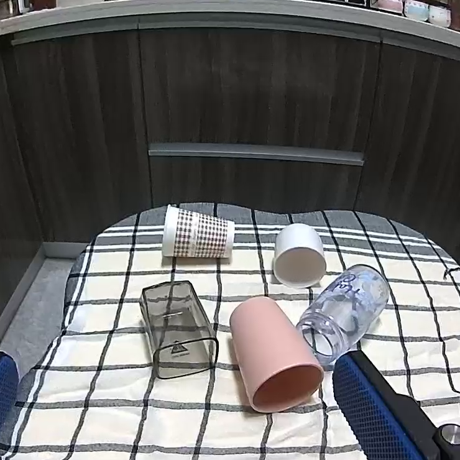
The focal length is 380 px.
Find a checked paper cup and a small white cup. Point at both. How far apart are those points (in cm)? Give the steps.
Checked paper cup: pixel (199, 233), depth ≈ 50.4 cm
Small white cup: pixel (298, 255), depth ≈ 45.4 cm
Difference across the image ≈ 12.4 cm
Depth difference = 50.4 - 45.4 = 5.0 cm
Straight-line distance = sqrt(difference across the image^2 + depth difference^2) = sqrt(12.4^2 + 5.0^2) = 13.4 cm
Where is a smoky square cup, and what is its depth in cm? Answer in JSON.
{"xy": [177, 337], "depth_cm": 35.5}
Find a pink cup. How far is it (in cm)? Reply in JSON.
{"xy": [273, 356], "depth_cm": 32.3}
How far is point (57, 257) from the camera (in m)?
1.297
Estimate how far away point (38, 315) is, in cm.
110.1
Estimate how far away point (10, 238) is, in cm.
103.1
